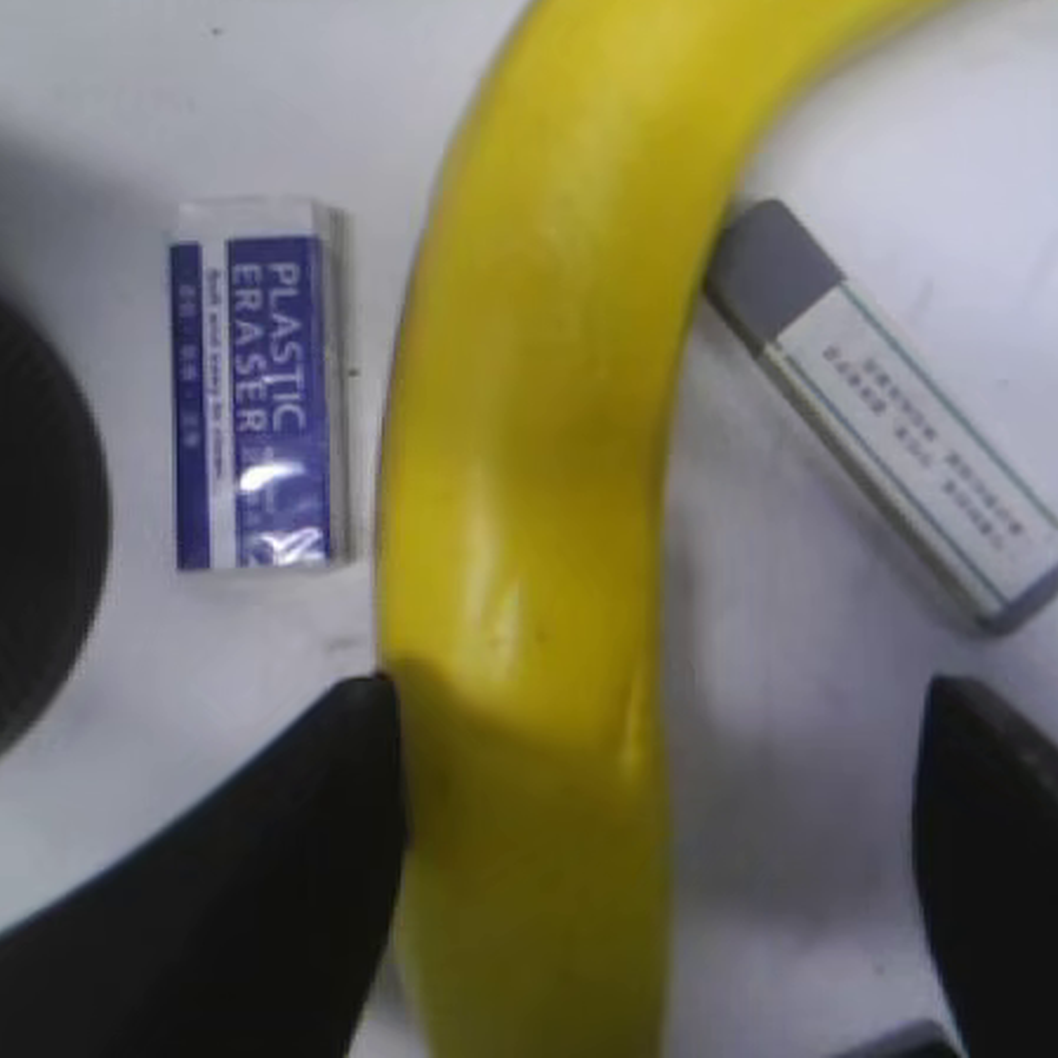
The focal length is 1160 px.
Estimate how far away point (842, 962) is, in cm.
15.5
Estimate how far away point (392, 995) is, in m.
0.15
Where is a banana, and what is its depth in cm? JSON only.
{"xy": [592, 168], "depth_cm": 13.1}
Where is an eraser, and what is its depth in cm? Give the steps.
Pixel: (262, 479)
Edges: (253, 198), (263, 566)
Span in the image = √((263 − 253)² + (566 − 198)²) = 368 px
Real span ≈ 5.0 cm
Distance from the camera = focal length × real span / span in the image = 1160 × 5.0 / 368 = 15.8 cm
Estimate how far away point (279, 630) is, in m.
0.16
